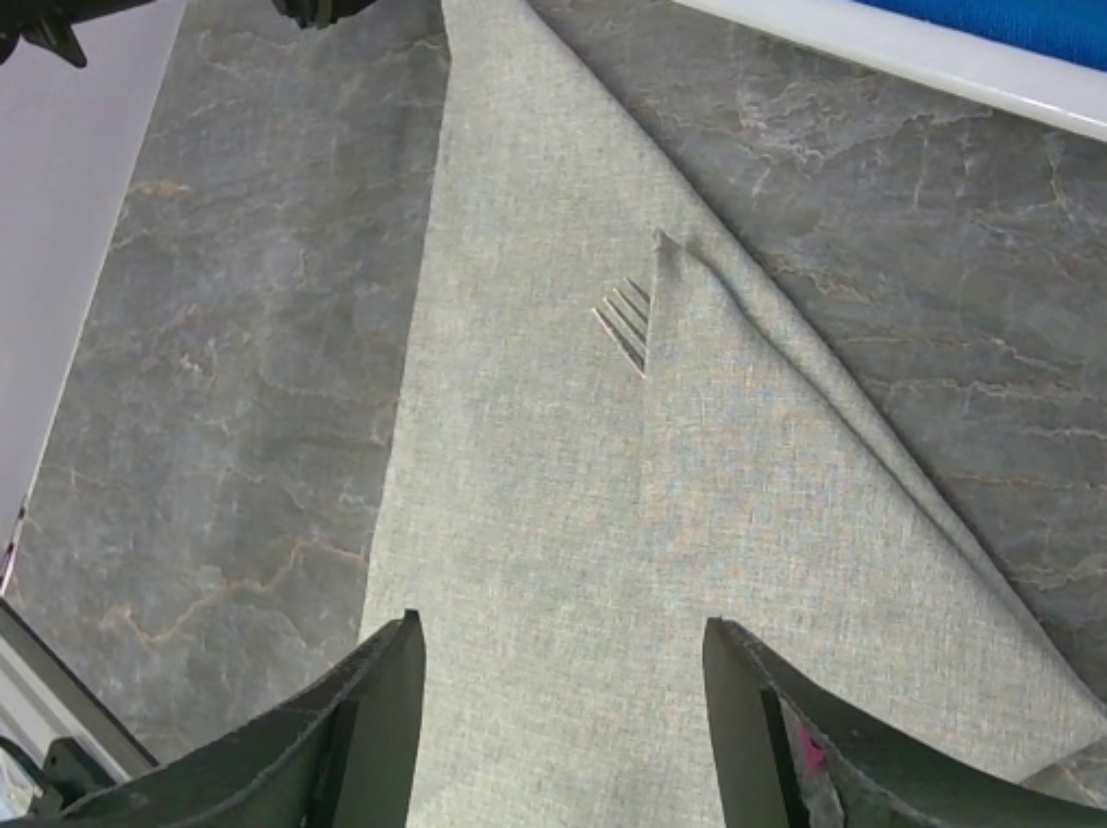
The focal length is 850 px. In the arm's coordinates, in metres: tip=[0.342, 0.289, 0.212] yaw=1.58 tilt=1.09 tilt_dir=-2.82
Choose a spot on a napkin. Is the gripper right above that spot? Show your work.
Napkin: at (601, 542)
Going straight down, the gripper lands at: (830, 640)
Error right in the picture ≈ -0.096 m
Error up in the picture ≈ 0.043 m
Picture right, in the arm's axes = (cos(yaw), sin(yaw)) = (cos(1.58), sin(1.58)) = (-0.009, 1.000)
Picture up, in the arm's axes = (-sin(yaw), cos(yaw)) = (-1.000, -0.009)
Move = error right × picture right + error up × picture up = -0.096 × (-0.009, 1.000) + 0.043 × (-1.000, -0.009) = (-0.042, -0.096) m
Goal = tip + move = (0.342, 0.289) + (-0.042, -0.096) = (0.300, 0.193) m
Length of the move = √((-0.042)² + (-0.096)²) = 0.105 m
Lined up (within 0.02 m)? 0.105 ≥ 0.02, so no
